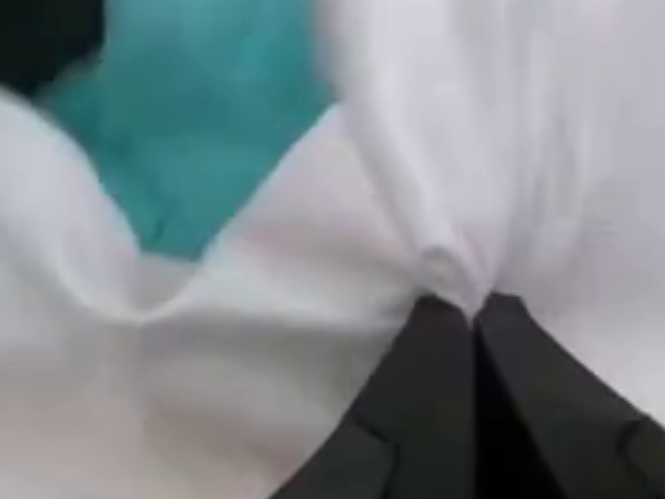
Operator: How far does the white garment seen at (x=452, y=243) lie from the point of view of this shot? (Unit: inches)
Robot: Estimated at 4.5 in.
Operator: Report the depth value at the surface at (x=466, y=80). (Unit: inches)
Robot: Around 5.0 in.
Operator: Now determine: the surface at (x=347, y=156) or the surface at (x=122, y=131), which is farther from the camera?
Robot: The surface at (x=122, y=131), I'd say.
